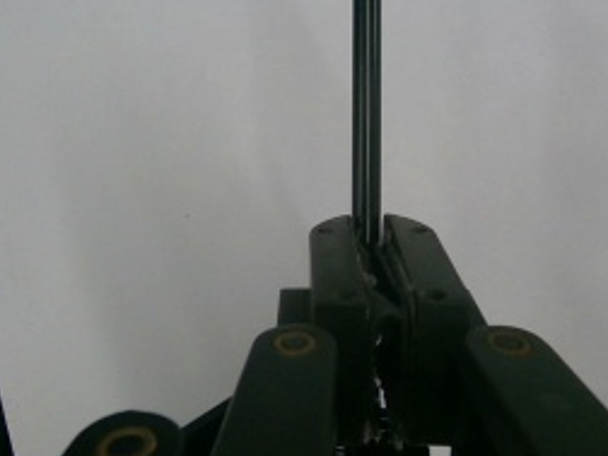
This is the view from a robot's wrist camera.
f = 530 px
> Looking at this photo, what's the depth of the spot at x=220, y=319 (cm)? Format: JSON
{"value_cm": 19.3}
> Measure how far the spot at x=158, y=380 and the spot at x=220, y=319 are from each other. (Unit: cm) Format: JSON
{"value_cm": 3.2}
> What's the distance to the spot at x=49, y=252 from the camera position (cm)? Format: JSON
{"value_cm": 21.4}
